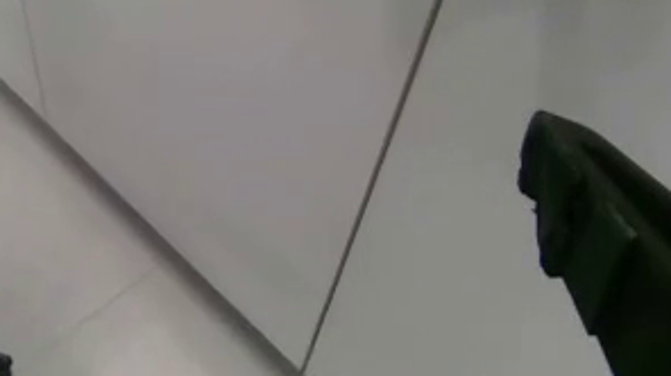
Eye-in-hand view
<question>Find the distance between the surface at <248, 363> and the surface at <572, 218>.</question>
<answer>approximately 68 centimeters</answer>
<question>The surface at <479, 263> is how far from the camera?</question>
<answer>approximately 40 centimeters</answer>
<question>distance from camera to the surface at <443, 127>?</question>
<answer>approximately 36 centimeters</answer>
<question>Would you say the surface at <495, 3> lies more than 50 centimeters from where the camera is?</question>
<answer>no</answer>
